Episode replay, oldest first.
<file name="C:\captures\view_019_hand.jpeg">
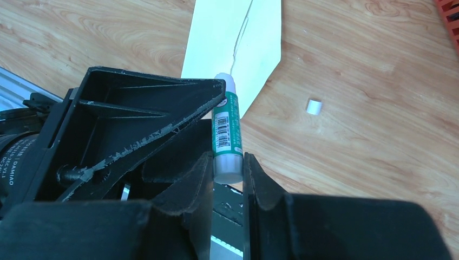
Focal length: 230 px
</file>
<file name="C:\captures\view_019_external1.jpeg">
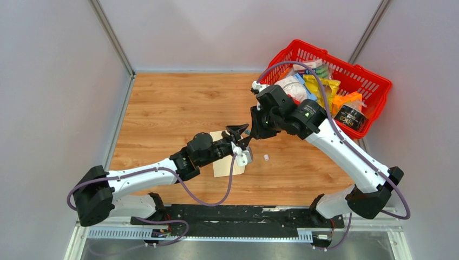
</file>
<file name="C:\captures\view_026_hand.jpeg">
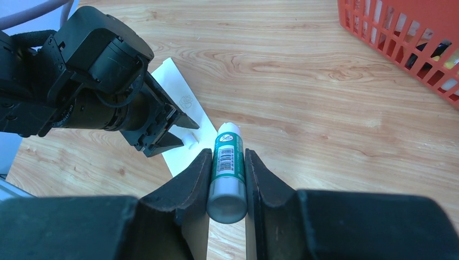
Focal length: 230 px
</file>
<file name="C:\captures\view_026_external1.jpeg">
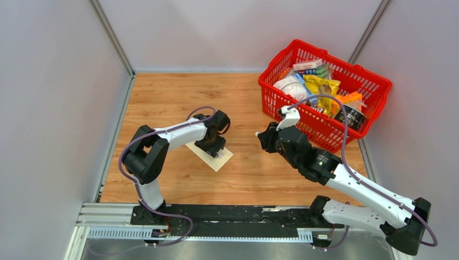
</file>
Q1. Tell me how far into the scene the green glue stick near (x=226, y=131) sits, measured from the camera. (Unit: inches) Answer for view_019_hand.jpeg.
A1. ~5.7 in.

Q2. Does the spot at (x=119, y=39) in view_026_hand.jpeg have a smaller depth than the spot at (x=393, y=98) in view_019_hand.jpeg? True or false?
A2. True.

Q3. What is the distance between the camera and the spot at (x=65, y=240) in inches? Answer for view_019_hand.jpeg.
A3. ~1.2 in.

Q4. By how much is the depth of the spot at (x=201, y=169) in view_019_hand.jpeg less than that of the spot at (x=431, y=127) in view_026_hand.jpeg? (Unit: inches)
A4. 7.3 in.

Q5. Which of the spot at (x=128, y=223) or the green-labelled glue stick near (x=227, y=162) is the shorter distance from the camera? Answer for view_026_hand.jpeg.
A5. The spot at (x=128, y=223).

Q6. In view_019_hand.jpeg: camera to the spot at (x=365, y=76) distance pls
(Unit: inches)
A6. ~13.7 in.

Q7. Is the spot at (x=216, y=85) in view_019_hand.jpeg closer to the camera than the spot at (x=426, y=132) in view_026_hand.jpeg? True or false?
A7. True.

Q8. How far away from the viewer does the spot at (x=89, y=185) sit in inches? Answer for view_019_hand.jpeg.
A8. ~4.4 in.

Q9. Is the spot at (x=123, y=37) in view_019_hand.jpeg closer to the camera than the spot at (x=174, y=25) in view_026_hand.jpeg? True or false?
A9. True.

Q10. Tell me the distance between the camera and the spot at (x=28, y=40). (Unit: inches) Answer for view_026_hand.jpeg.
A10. ~8.2 in.

